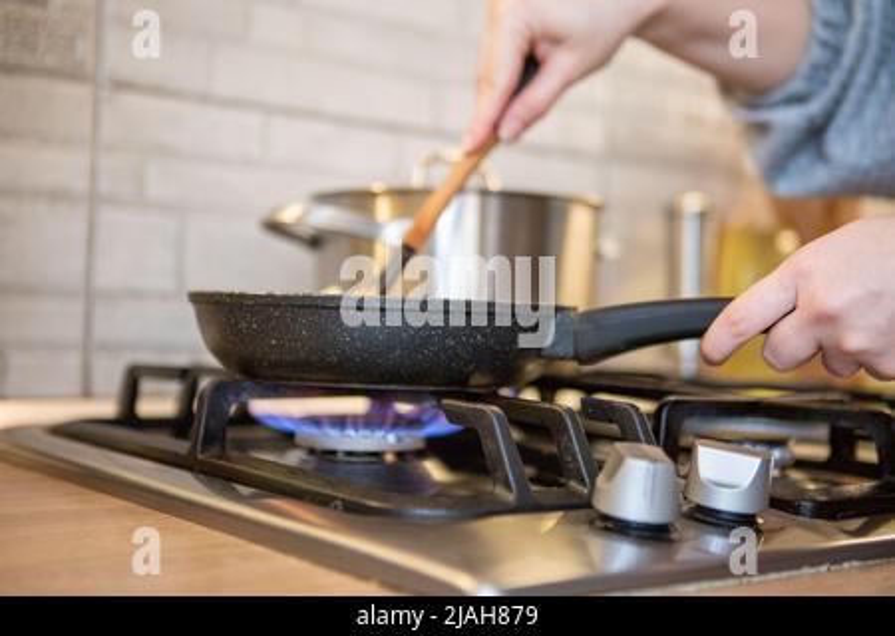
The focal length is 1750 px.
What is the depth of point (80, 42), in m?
1.359
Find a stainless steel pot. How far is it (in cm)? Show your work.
Location: (456, 231)
Endpoints: (265, 219), (603, 251)
Size in pixels = √((603 - 265)² + (251 - 219)²) = 340 px
Physical size ≈ 25.3 cm
Depth = focal length × physical size / size in pixels = 1750 × 25.3 / 340 = 130.2 cm
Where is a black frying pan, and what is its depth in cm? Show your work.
Location: (424, 348)
Endpoints: (205, 340), (703, 332)
Size in pixels = √((703 - 205)² + (340 - 332)²) = 498 px
Physical size ≈ 27.7 cm
Depth = focal length × physical size / size in pixels = 1750 × 27.7 / 498 = 97.3 cm
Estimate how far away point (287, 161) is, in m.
1.491
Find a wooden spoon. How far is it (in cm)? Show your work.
Location: (444, 195)
Endpoints: (380, 295), (536, 58)
Size in pixels = √((536 - 380)² + (295 - 58)²) = 284 px
Physical size ≈ 20.0 cm
Depth = focal length × physical size / size in pixels = 1750 × 20.0 / 284 = 123.2 cm
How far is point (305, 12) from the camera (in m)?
1.489
